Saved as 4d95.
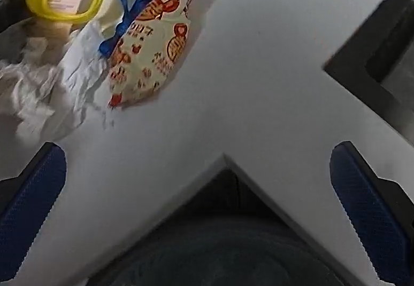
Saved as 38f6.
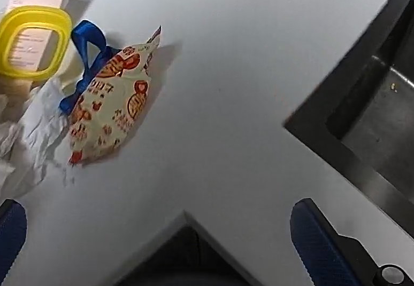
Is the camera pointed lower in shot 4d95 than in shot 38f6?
Yes

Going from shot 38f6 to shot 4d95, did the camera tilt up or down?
Down

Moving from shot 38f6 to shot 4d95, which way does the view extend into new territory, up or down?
Down

